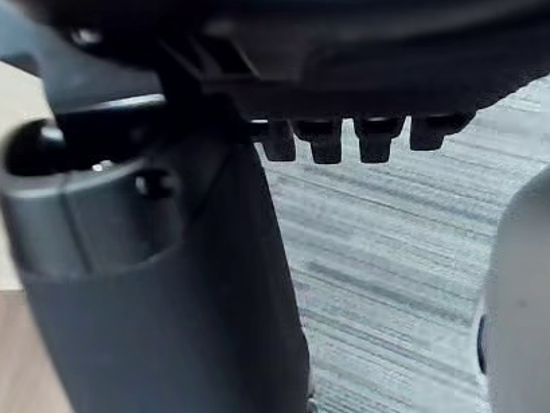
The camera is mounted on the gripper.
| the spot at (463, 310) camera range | 53.0 centimeters. |
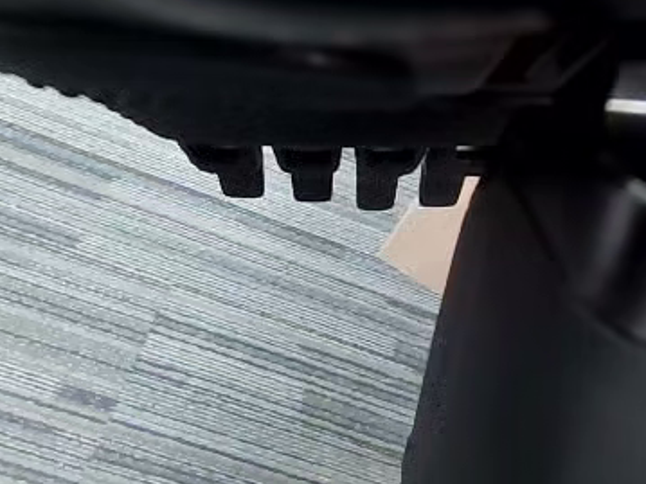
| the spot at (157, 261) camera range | 53.3 centimeters. |
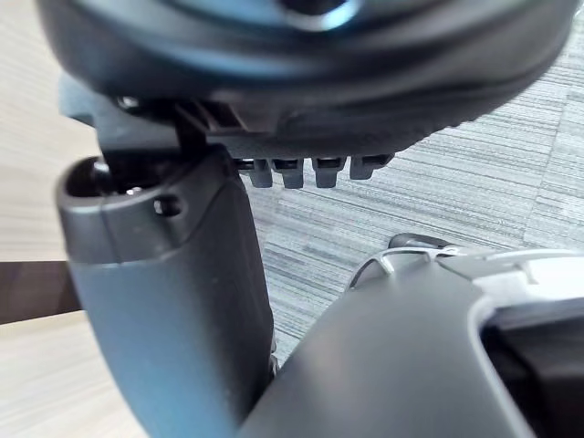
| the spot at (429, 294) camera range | 8.6 centimeters. |
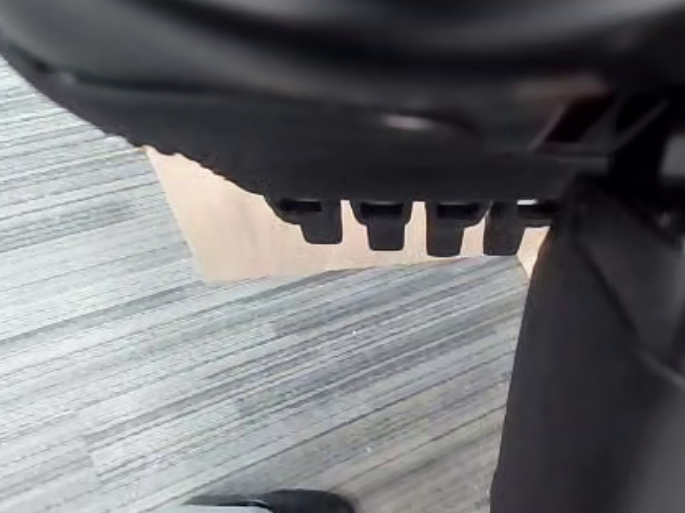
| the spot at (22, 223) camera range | 64.9 centimeters. |
